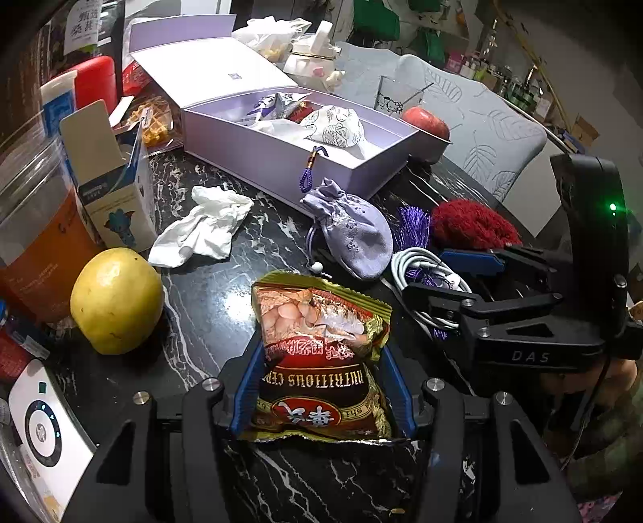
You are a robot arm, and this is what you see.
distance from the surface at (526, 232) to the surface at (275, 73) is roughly 506 mm
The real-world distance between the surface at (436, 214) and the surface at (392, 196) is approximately 64 mm.
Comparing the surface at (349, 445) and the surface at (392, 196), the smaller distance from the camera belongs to the surface at (349, 445).
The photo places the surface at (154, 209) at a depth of 174 mm.
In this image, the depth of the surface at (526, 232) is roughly 311 mm.
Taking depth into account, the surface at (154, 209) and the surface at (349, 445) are 226 mm apart.
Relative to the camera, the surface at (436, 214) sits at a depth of 208 mm.
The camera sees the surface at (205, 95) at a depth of 225 mm.
